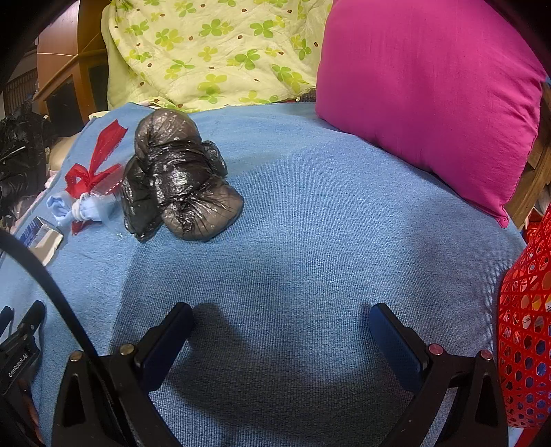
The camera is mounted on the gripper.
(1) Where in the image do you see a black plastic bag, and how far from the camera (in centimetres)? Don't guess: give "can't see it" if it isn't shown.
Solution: (179, 179), 12.6 cm
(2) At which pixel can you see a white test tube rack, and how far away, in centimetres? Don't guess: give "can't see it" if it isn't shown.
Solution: can't see it
